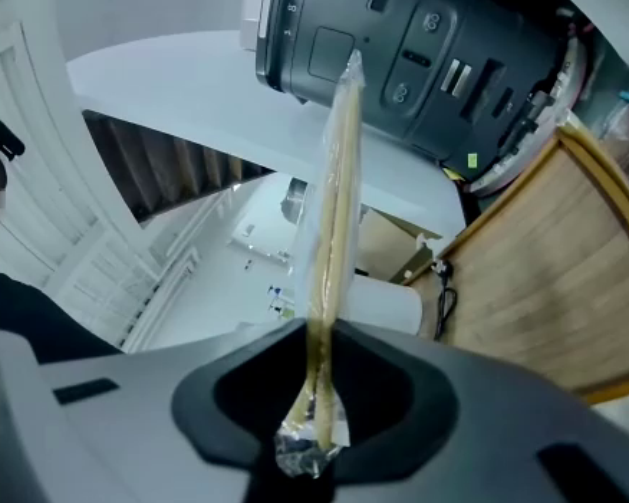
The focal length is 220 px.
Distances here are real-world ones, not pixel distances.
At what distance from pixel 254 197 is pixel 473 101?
397.8cm

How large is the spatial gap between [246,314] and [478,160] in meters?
3.248

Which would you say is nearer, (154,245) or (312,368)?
(312,368)

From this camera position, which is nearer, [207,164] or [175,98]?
[175,98]

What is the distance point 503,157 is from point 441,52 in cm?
41.2

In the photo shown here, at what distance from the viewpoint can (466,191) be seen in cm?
77.1

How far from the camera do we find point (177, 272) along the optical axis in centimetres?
294.1

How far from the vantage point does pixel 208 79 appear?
0.921m

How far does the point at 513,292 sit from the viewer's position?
0.228 metres

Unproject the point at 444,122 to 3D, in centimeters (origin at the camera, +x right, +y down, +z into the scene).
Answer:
(41.8, -40.1, 55.2)

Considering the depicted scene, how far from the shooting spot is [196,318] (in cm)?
300.9

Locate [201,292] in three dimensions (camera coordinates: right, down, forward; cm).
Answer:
(-174.0, 66.6, 321.7)

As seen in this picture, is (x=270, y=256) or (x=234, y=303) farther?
(x=270, y=256)

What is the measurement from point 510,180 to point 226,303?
3.460 meters

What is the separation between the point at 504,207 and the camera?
0.267 m

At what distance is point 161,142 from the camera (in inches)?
62.71

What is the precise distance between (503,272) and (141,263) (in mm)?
3028

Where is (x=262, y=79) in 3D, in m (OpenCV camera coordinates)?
(-0.188, -0.579, 0.597)

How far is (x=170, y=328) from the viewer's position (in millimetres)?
2881

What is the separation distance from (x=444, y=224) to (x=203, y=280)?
3.464 m

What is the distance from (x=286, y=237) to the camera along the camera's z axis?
377.8cm

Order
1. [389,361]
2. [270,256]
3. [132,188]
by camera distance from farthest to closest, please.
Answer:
[270,256]
[132,188]
[389,361]

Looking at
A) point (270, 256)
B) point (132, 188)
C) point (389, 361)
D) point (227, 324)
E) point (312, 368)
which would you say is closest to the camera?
point (389, 361)
